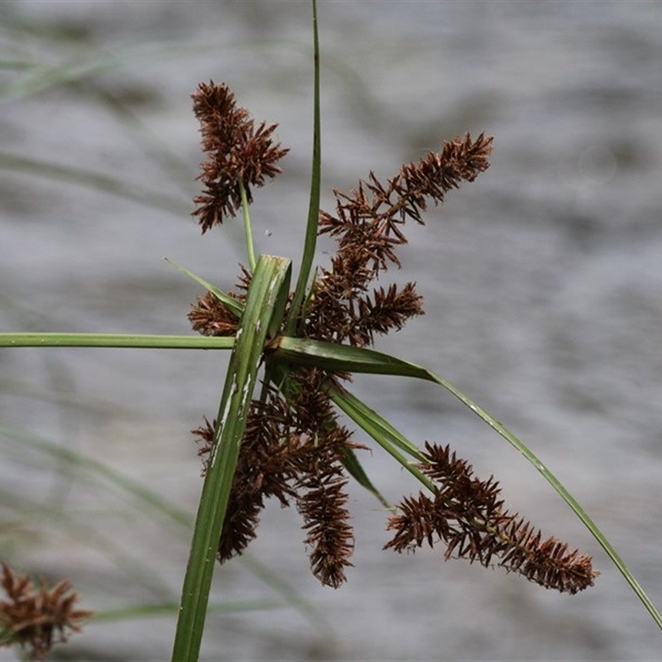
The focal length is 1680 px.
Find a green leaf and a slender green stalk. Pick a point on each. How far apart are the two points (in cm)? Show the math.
Green leaf: pixel (211, 289), depth ≈ 42.2 cm
Slender green stalk: pixel (247, 227), depth ≈ 42.5 cm
Gap across the image ≈ 1.8 cm
Depth gap = 42.5 - 42.2 = 0.3 cm
Distance = sqrt(gap across the image^2 + depth gap^2) = sqrt(1.8^2 + 0.3^2) = 1.8 cm
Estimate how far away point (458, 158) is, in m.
0.419
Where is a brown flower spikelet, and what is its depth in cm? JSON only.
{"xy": [482, 527], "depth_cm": 40.1}
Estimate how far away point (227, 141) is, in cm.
43.8
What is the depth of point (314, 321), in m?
0.426
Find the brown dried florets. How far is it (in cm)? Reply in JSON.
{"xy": [230, 154], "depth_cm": 43.8}
